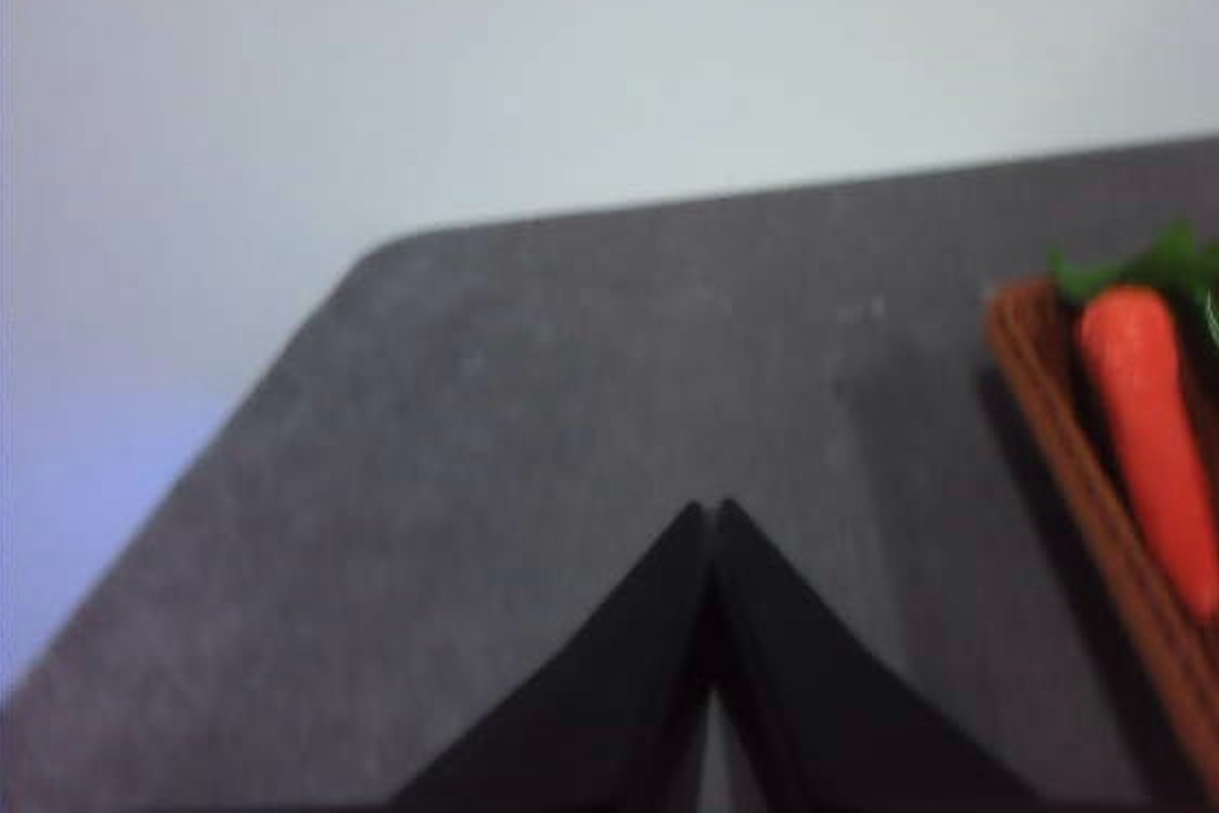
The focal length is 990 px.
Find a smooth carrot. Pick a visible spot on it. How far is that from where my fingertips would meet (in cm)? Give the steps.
Where the fingertips would meet: at (721, 528), depth ≈ 12.3 cm
Smooth carrot: at (1126, 322), depth ≈ 39.7 cm
Ahead = object depth - fingertip depth = 39.7 - 12.3 = 27.4 cm
Right of the fingertips ≈ 16.4 cm
Down from the fingertips ≈ -1.7 cm
Total distance = √(ahead² + right² + down²) = √(27.4² + 16.4² + (-1.7)²) = 32.0 cm
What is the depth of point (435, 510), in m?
0.468
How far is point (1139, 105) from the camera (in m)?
0.717
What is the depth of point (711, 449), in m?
0.480
